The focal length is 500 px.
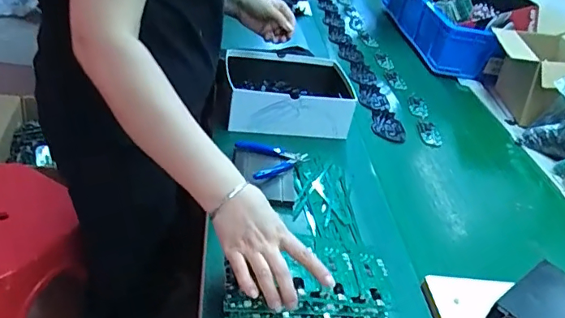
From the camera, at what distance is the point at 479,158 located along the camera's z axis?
4.200 feet

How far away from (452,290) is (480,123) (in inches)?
30.24

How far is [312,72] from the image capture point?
1134 millimetres

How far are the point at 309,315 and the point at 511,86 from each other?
1.112m

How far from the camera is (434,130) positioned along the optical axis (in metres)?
1.115

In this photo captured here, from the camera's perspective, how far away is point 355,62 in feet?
4.494

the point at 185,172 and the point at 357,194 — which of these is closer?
the point at 185,172

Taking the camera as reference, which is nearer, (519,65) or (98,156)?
(98,156)

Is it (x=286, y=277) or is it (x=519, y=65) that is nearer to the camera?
(x=286, y=277)

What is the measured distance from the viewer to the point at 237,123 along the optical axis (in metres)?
0.928

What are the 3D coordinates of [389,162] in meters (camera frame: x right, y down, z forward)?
(0.208, 0.007, 0.968)

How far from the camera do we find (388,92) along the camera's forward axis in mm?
1240

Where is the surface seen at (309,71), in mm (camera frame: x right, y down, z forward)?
(62, -199, 1130)

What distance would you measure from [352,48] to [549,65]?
0.530 meters

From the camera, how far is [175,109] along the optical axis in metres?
0.566

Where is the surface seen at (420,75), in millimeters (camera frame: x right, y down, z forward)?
(409, -250, 1475)

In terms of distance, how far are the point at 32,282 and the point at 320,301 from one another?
2.121ft

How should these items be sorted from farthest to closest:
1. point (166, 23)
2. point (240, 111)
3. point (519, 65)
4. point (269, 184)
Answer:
point (519, 65)
point (240, 111)
point (269, 184)
point (166, 23)

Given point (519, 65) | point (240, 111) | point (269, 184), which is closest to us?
point (269, 184)

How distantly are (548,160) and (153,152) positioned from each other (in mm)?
889

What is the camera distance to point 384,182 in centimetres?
90.9

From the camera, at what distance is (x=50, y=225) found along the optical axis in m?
1.042

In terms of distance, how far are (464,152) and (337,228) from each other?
2.248 feet
